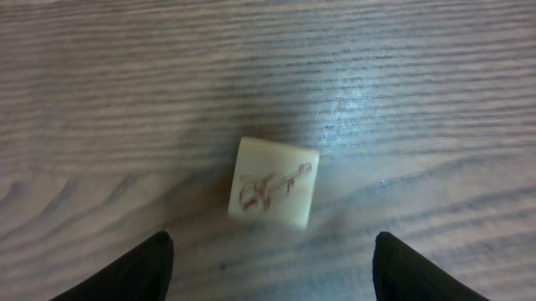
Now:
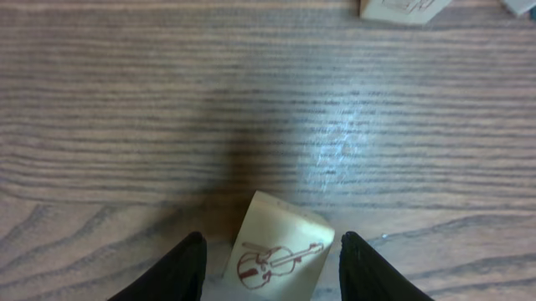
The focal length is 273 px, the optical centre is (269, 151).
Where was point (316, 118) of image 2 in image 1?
[312, 78]
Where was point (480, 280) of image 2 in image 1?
[475, 216]
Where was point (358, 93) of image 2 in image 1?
[348, 50]
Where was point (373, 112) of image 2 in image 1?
[365, 67]
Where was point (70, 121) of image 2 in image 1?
[89, 102]
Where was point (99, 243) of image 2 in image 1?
[125, 209]
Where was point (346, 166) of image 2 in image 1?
[342, 120]
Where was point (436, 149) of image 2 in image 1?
[427, 97]
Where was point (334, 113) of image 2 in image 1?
[328, 72]
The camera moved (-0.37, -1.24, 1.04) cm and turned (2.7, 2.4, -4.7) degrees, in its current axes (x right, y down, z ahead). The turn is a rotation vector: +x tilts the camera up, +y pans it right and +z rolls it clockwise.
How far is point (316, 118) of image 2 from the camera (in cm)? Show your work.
In image 1: (312, 78)
Lens distortion: small
Corrected for the turn = (312, 78) rotated by (-2.7, -2.4, 4.7) degrees = (305, 95)
Shift in y = 95 - 118 = -23 px
Pixels from centre = 95 - 151 = -56 px
Depth = (focal length * move down - pixels from centre * move ahead) / shift = (273 * (-1.24) - (-56) * 1.04) / (-23) = (-338.52 - (-58.24)) / (-23) = -280.28 / (-23) = 12.2 cm
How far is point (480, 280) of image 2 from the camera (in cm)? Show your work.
In image 1: (475, 216)
Lens distortion: small
Corrected for the turn = (475, 216) rotated by (-2.7, -2.4, 4.7) degrees = (454, 244)
Shift in y = 244 - 280 = -36 px
Pixels from centre = 244 - 151 = 93 px
Depth = (focal length * move down - pixels from centre * move ahead) / shift = (273 * (-1.24) - 93 * 1.04) / (-36) = (-338.52 - 96.72) / (-36) = -435.24 / (-36) = 12.1 cm
